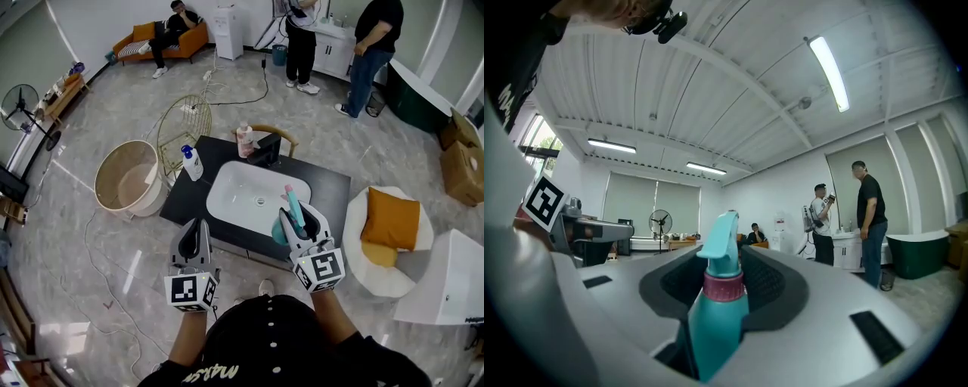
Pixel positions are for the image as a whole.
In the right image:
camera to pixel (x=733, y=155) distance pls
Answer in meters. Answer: around 2.95m
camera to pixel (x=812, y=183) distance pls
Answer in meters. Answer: around 2.21m
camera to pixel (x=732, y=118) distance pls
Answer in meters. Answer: around 1.77m
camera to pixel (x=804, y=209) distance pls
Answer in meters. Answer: around 1.68m
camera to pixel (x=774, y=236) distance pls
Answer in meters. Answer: around 2.45m
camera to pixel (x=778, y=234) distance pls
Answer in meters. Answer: around 2.35m
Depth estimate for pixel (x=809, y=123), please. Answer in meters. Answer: around 1.67m
